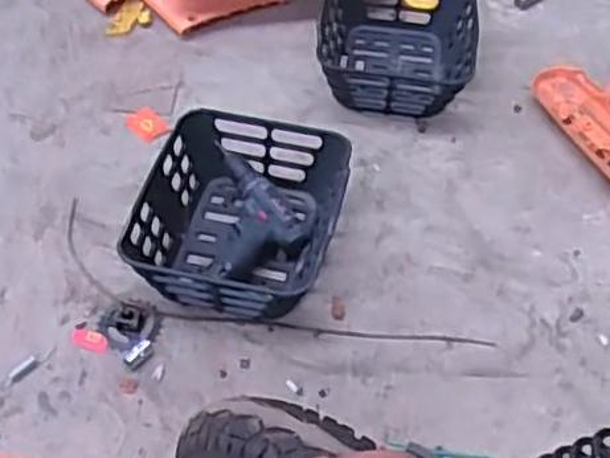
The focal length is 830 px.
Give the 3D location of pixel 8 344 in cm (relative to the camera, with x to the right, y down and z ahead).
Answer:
(-41.4, 16.2, 116.8)

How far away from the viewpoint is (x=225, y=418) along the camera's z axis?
0.688 metres

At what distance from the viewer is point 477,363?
1.168 meters

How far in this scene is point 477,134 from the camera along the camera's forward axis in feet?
4.979

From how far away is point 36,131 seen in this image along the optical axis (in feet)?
4.916

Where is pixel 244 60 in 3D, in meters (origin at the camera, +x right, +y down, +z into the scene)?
(-0.120, -0.333, 1.647)

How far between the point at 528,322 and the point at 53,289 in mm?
703

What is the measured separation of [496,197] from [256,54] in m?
0.572

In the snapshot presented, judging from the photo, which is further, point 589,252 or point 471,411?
point 589,252

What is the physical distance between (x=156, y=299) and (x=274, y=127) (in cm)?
34.9

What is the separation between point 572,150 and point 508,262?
1.053 feet

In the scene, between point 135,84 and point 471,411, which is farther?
point 135,84

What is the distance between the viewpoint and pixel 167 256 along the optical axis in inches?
49.22

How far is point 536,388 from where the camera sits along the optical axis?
1.142 m

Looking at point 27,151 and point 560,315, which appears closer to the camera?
point 560,315

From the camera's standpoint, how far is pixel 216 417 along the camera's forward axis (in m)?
0.697

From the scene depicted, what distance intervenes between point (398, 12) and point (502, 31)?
0.220 metres

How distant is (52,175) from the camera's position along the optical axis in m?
1.422

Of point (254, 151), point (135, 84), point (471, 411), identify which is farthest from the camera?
point (135, 84)

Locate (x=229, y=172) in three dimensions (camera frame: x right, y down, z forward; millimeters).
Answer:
(-123, -92, 1362)

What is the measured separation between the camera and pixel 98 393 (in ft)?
3.642

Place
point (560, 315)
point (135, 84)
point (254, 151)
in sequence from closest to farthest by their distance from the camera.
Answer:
1. point (560, 315)
2. point (254, 151)
3. point (135, 84)

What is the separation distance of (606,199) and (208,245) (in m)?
0.675
